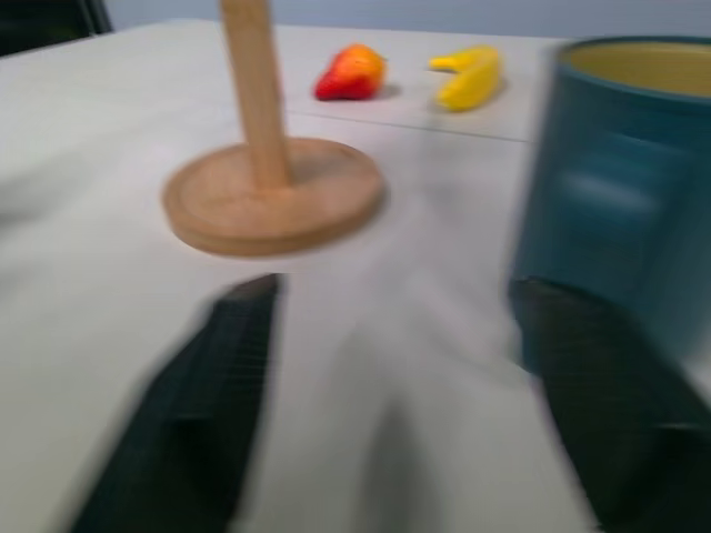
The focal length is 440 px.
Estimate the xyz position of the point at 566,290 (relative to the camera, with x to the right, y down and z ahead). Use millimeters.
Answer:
(44, 5, 89)

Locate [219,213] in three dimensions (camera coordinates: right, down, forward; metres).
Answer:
(-0.071, -0.028, 0.238)

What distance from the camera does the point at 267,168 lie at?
25.3cm

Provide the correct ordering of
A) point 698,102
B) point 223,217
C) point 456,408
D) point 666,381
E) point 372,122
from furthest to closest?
point 372,122 > point 223,217 > point 456,408 > point 698,102 > point 666,381

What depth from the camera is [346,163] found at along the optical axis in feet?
0.924

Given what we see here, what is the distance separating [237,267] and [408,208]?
0.103 meters

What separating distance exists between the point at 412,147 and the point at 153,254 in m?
0.195

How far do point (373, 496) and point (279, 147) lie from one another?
193 mm

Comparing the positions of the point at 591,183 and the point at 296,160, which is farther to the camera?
the point at 296,160

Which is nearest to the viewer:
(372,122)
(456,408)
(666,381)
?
(666,381)

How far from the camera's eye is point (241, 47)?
0.222m

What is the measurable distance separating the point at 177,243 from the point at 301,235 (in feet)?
0.232

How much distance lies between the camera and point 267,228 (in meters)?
0.224

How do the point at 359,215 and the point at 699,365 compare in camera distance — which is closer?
the point at 699,365

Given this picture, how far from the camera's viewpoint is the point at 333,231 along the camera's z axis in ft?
0.752

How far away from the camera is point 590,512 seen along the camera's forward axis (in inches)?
2.79

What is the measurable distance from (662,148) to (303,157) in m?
0.218

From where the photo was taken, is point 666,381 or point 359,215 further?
point 359,215

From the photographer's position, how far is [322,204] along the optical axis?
0.240m

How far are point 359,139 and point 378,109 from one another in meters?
0.072

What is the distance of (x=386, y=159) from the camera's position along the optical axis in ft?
1.011

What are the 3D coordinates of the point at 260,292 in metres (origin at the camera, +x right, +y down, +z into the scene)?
(-0.018, 0.005, 0.089)

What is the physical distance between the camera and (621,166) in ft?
0.377
